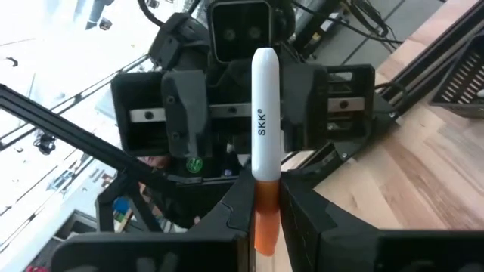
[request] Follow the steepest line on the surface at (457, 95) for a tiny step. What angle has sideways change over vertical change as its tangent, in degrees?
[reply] 12
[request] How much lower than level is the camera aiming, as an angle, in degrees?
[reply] 16
